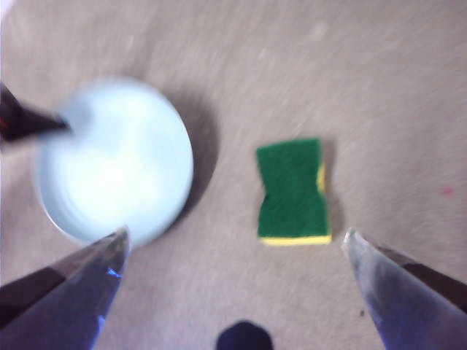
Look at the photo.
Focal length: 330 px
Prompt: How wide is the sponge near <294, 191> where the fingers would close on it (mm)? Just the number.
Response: 59

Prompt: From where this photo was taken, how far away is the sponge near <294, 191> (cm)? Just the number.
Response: 31.5

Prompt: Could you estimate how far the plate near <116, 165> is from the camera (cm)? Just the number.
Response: 43.3

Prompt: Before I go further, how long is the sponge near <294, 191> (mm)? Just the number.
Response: 103

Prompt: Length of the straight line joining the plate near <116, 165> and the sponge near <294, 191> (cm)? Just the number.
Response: 24.6

